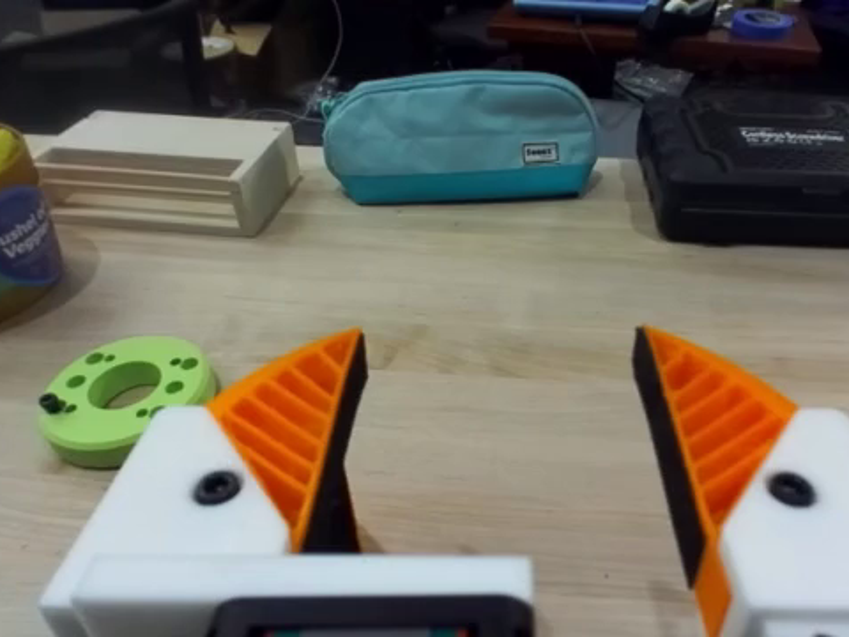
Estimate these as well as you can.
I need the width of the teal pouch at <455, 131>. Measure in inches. My estimate is 4.2 inches.
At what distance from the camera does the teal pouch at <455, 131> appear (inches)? Maybe 21.5 inches.
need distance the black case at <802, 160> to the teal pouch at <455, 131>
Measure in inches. approx 11.0 inches
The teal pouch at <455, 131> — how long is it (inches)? Probably 9.4 inches.
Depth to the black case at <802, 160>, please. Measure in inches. 19.9 inches from the camera.
